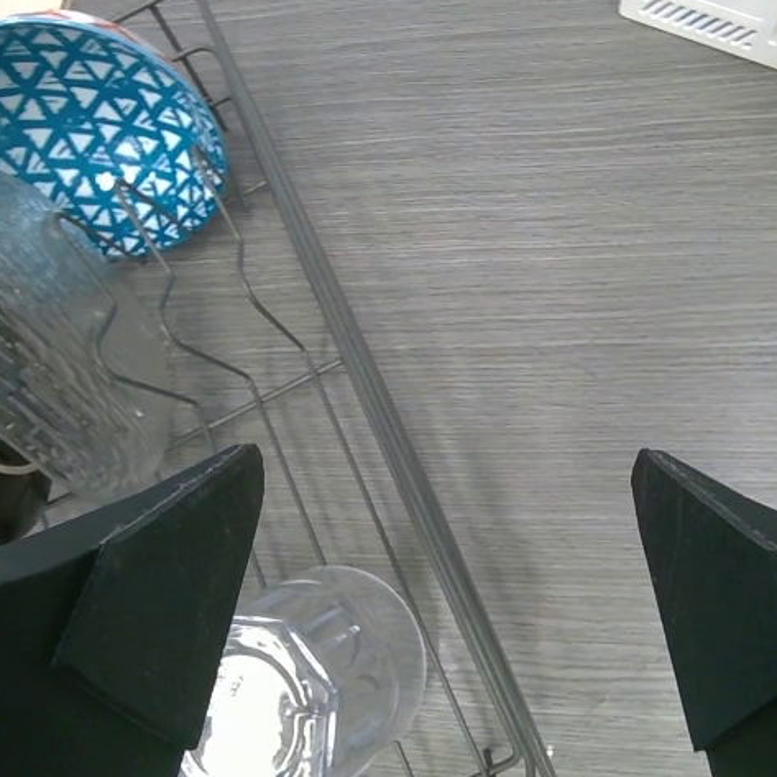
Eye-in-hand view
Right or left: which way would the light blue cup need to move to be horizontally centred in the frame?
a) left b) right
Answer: b) right
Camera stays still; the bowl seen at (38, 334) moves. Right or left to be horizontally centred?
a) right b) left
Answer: a) right
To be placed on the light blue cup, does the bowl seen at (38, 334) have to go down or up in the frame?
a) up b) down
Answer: a) up
